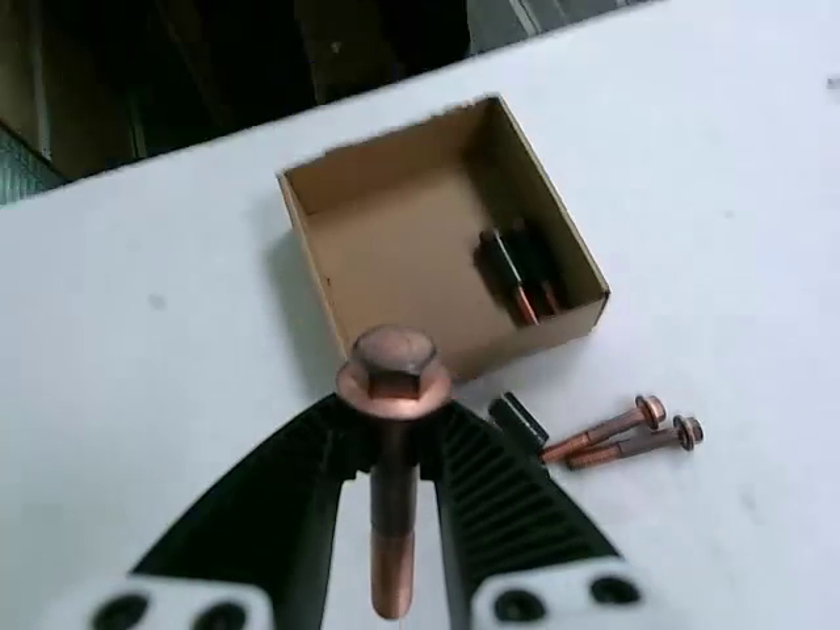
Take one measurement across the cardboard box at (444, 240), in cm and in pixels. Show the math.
Physical size ≈ 16.1 cm
Edges: (402, 129), (492, 366)
Size in pixels = √((492 − 402)² + (366 − 129)²) = 254 px
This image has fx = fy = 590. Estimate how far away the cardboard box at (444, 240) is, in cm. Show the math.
Depth = focal length × physical size / size in pixels = 590 × 16.1 / 254 = 37.4 cm
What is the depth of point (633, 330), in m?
0.362
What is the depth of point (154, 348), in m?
0.386
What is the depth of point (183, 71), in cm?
139.7
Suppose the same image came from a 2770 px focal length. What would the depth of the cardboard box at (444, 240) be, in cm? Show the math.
Depth = focal length × physical size / size in pixels = 2770 × 16.1 / 254 = 175.6 cm
